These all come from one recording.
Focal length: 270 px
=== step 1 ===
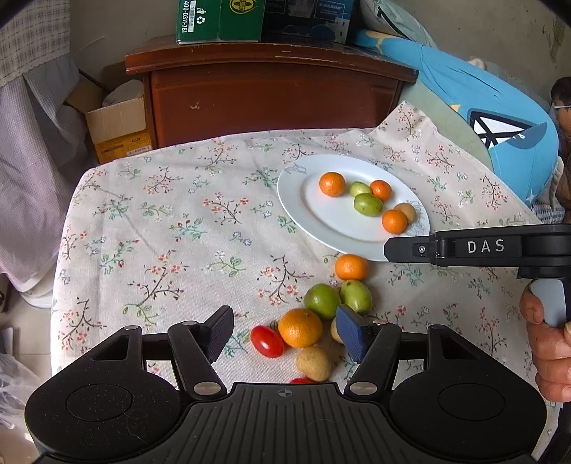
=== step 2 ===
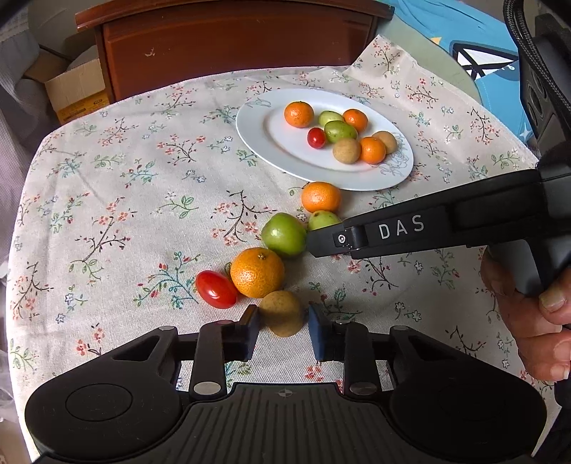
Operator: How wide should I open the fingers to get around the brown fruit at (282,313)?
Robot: 1.0 inches.
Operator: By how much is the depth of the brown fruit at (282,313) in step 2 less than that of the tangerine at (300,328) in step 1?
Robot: 1.7 inches.
